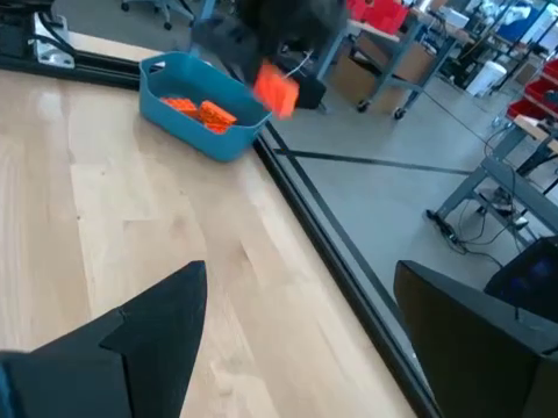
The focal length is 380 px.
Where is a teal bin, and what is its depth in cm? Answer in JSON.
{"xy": [178, 76], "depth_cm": 64.9}
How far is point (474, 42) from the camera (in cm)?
502.5
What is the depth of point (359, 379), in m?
0.402
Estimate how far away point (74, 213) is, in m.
0.410
